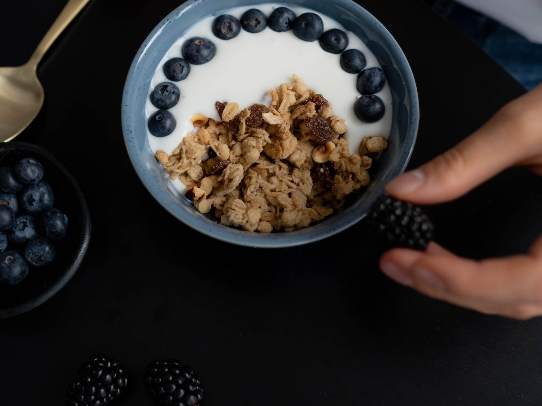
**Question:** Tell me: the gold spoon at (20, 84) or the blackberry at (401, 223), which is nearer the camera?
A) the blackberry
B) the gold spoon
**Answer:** A

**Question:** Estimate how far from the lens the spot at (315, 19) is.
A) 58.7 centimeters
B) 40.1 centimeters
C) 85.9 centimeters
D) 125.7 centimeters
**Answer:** B

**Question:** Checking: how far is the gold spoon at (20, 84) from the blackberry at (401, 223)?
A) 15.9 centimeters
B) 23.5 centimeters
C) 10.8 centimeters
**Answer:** B

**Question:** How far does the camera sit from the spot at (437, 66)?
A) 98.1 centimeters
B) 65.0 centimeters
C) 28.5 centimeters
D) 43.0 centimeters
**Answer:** D

